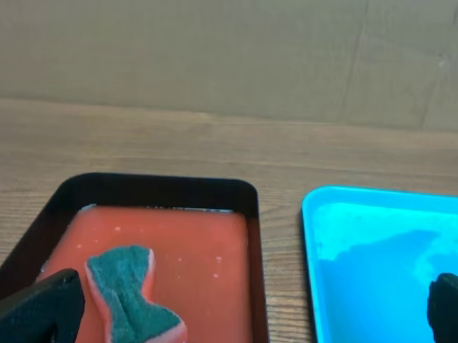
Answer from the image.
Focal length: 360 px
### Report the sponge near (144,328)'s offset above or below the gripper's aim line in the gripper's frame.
The gripper's vertical error to the sponge near (144,328), expressed in its own frame, is 12.2 cm down.

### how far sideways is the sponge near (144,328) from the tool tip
Relative to the jaws, the side-to-side position of the sponge near (144,328) is 7.1 cm to the left.

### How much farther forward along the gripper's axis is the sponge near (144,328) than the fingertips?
Along the gripper's pointing direction, the sponge near (144,328) lies ahead of the fingertips by 8.5 cm.

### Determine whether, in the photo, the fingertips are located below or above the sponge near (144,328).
The fingertips appear above the sponge near (144,328) in the photo.

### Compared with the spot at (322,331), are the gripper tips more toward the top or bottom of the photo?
The gripper tips are nearer the top of the photo than the spot at (322,331).

